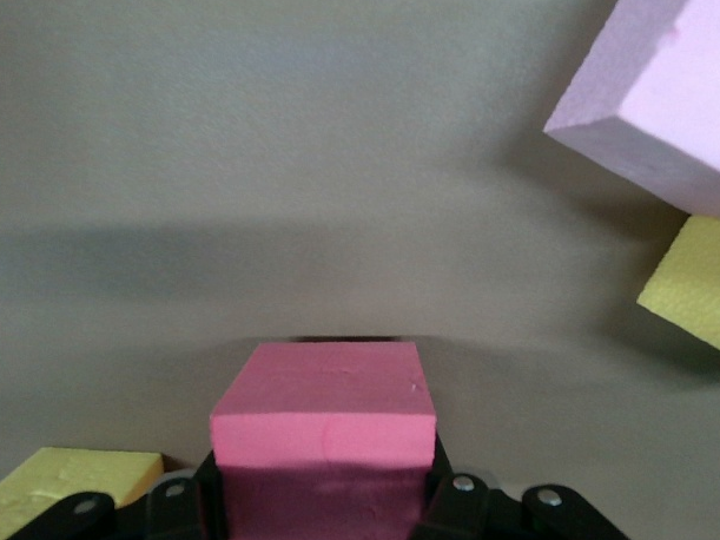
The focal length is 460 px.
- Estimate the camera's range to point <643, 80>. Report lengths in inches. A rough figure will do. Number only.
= 4
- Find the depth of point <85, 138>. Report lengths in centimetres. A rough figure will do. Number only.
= 18
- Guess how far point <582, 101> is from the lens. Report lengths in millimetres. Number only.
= 136
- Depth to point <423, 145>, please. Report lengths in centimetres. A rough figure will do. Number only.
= 17
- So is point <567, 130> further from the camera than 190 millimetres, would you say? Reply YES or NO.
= NO
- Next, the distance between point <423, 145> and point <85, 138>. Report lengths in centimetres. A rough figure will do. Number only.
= 13
